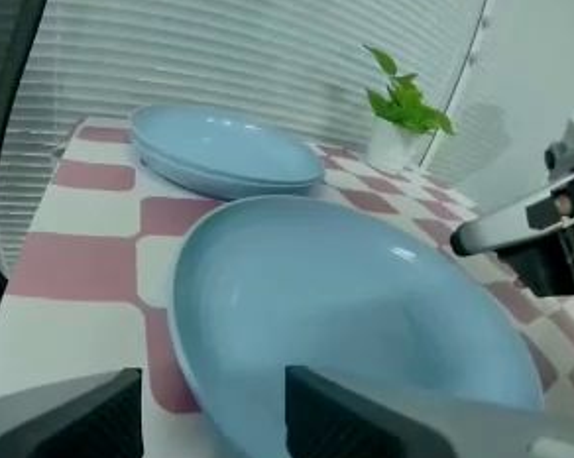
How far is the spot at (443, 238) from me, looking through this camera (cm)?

42.3 cm or so.

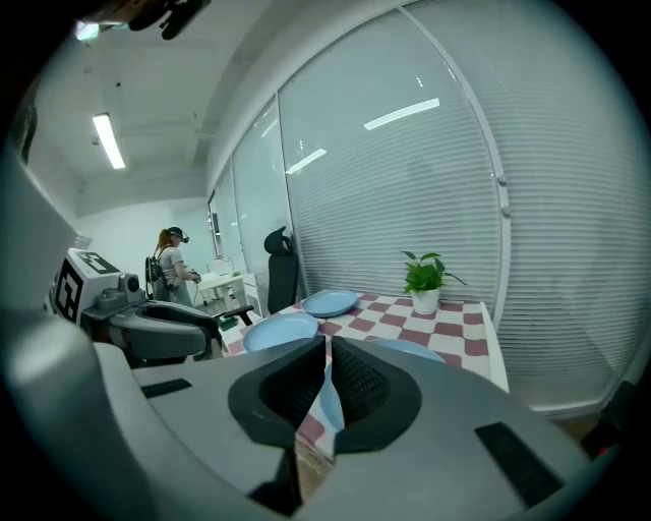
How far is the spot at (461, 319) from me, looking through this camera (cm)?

37.8 cm or so.

